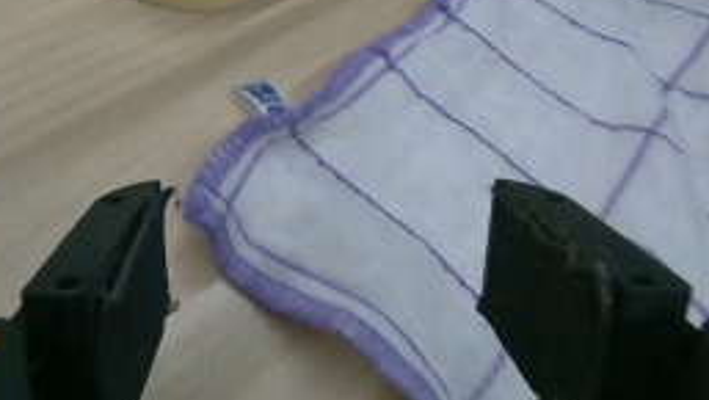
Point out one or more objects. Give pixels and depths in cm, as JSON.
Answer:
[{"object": "cloth", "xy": [580, 125], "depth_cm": 21.5}]

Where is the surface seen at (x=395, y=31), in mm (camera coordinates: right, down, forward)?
(14, -59, 213)

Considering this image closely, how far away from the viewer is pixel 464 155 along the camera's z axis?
192 millimetres

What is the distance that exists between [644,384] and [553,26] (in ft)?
0.634

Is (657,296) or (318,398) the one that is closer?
(657,296)

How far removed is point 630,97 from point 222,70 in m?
0.150

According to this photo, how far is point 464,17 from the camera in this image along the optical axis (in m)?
0.229

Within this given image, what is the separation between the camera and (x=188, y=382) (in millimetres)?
131

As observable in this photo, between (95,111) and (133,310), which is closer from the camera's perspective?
(133,310)

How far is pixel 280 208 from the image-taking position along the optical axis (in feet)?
0.529

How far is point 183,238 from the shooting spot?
0.148 metres

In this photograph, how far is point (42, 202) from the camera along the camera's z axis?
141 millimetres

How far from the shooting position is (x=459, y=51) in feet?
0.714

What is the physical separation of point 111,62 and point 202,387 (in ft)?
0.324

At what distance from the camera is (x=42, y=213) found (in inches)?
5.48

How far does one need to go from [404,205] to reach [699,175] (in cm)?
11.3

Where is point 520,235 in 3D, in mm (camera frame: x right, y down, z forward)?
(24, 5, 93)

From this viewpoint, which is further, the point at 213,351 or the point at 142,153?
the point at 142,153
